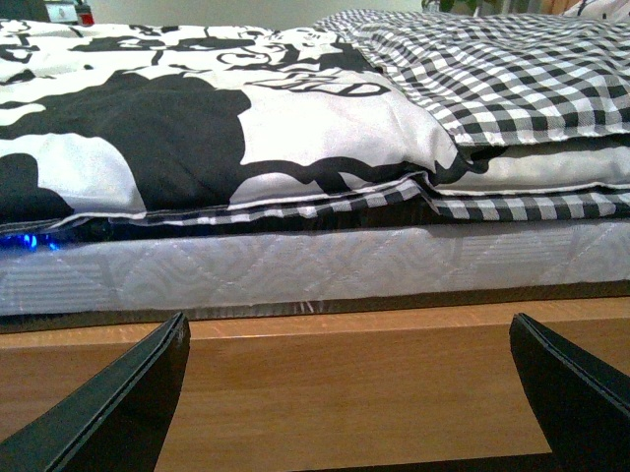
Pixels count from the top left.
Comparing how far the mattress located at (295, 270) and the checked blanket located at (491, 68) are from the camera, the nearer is the mattress.
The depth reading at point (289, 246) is 25.5 centimetres.
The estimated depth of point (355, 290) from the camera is 28.2 centimetres.
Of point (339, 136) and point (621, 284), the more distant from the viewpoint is point (621, 284).
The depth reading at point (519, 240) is 27.0 centimetres.
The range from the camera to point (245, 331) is 26.0 centimetres.
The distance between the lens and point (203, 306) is 27.0 centimetres.
